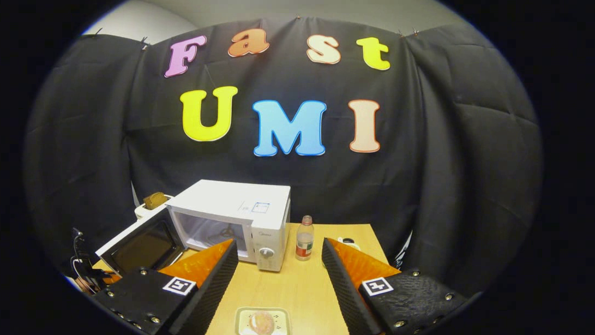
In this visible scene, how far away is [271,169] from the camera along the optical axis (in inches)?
32.71

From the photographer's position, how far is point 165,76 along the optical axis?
2.227ft

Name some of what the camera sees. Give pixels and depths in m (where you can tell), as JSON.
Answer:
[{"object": "food plate", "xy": [263, 324]}, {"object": "microwave", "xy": [236, 217], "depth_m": 0.436}, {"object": "desk", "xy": [307, 291], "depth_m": 0.408}]

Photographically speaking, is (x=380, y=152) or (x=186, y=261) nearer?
(x=186, y=261)

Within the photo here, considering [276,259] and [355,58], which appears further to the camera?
[355,58]

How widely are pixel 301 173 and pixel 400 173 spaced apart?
0.52 meters

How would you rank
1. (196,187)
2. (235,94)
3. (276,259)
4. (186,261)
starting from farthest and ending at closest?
(235,94) → (196,187) → (276,259) → (186,261)

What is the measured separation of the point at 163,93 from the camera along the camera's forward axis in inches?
27.50

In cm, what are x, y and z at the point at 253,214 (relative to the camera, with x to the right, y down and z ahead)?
(-12.2, 15.1, 46.1)

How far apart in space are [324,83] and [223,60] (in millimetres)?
554

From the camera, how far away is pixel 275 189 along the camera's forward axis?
2.129 feet

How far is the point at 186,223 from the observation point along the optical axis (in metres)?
0.52

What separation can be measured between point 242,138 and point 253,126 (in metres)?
0.08

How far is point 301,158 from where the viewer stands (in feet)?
2.68

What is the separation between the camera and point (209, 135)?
77.9 cm

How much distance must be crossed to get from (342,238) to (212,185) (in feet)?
1.99

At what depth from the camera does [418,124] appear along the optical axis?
72.9 centimetres

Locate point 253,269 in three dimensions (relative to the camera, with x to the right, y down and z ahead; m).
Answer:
(-0.144, 0.405, 0.498)
